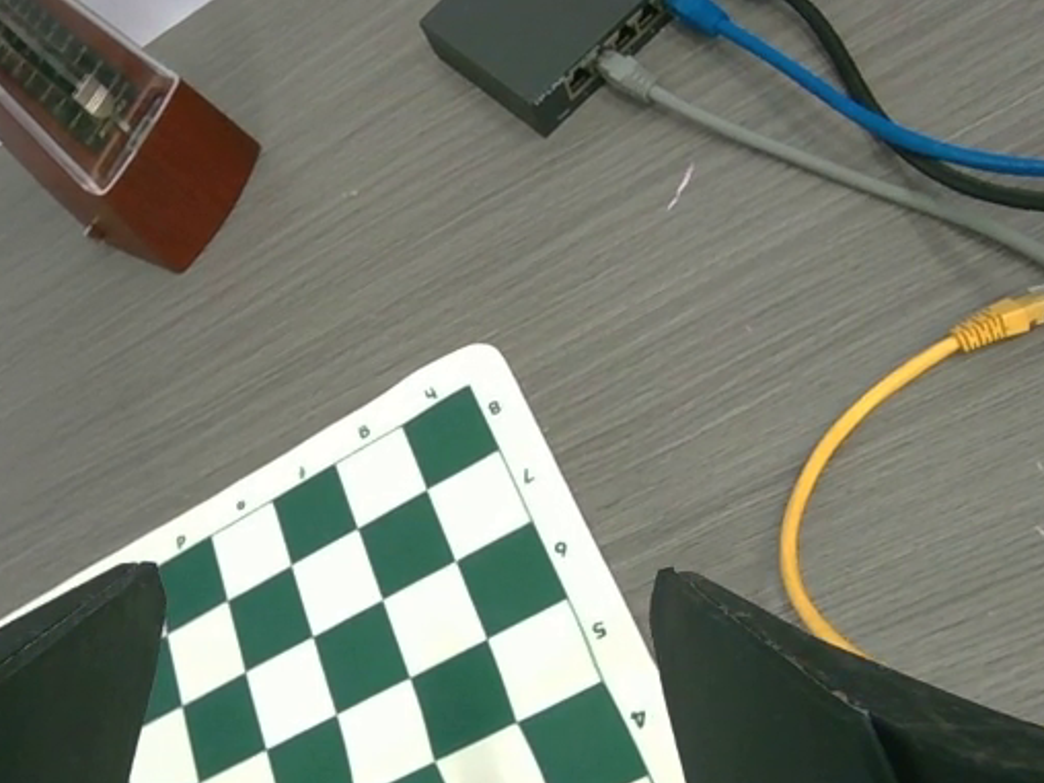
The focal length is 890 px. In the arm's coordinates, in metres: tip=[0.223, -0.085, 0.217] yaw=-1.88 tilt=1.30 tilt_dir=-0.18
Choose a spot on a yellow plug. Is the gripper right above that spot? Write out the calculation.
Yellow plug: pixel (1012, 317)
Going straight down, the gripper lands at: (647, 727)
Offset right in the image ≈ 0.143 m
Offset up in the image ≈ 0.132 m
Image right, in the arm's axes = (cos(yaw), sin(yaw)) = (cos(-1.88), sin(-1.88)) = (-0.304, -0.953)
Image up, in the arm's axes = (-sin(yaw), cos(yaw)) = (0.953, -0.304)
Move = offset right · image right + offset up · image up = 0.143 · (-0.304, -0.953) + 0.132 · (0.953, -0.304) = (0.082, -0.176) m
Target = tip + move = (0.223, -0.085) + (0.082, -0.176) = (0.305, -0.261) m
Distance to move = √(0.082² + (-0.176)²) = 0.194 m
Lined up (within 0.02 m)? 0.194 ≥ 0.02, so no
